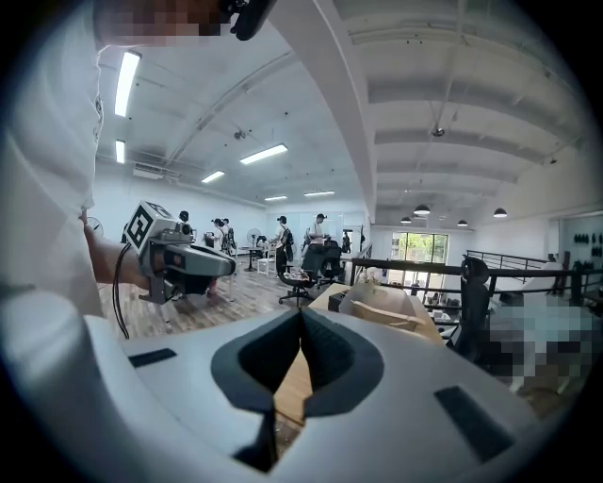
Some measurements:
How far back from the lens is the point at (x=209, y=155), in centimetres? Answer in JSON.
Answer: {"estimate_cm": 357.2}
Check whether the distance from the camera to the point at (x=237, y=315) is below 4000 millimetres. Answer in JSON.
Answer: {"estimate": true}
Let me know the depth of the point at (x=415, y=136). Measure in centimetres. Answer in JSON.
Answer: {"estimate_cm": 235.3}
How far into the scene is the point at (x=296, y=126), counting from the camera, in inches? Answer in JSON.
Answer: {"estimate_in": 105.8}
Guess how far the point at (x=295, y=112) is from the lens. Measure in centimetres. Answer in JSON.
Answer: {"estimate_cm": 226.8}
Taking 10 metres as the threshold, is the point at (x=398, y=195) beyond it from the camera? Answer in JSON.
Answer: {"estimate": false}
